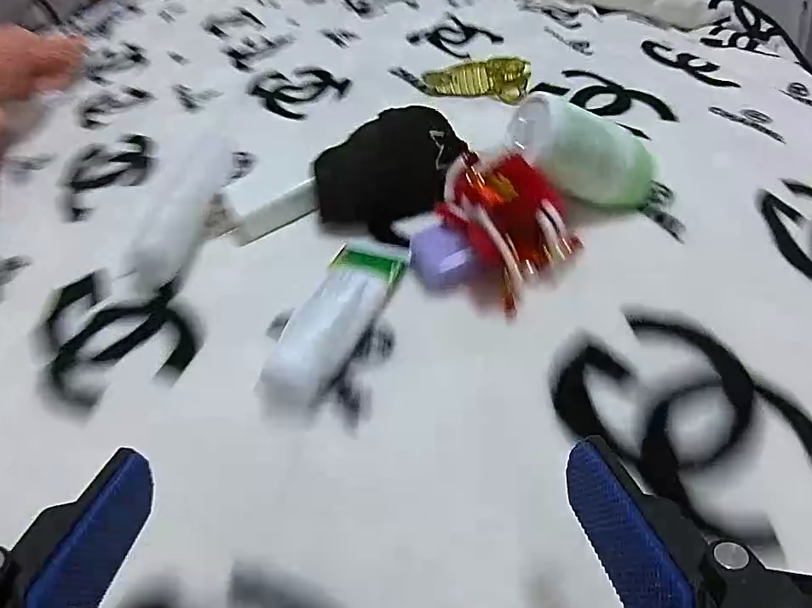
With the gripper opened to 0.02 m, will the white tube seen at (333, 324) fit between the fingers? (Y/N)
N

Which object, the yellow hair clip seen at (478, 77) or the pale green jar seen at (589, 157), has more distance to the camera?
the yellow hair clip

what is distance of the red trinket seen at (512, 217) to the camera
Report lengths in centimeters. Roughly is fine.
23 cm

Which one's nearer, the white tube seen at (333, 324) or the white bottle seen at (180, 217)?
the white tube

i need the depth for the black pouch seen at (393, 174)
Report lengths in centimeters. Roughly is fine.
27 cm

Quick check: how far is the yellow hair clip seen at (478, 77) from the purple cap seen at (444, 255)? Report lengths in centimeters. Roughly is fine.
21 cm

